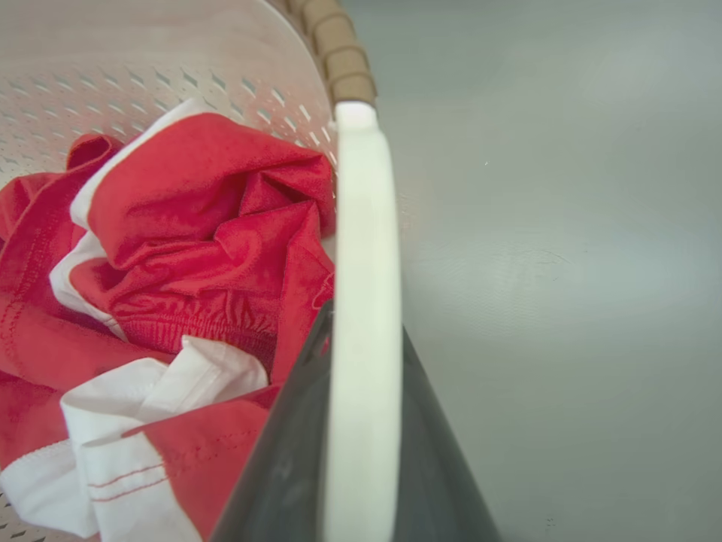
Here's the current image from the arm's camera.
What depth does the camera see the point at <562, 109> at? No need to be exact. About 33 centimeters
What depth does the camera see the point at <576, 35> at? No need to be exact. About 34 centimeters
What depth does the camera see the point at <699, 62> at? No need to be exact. About 31 centimeters
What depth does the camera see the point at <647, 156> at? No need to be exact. About 31 centimeters
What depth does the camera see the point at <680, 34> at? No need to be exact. About 31 centimeters
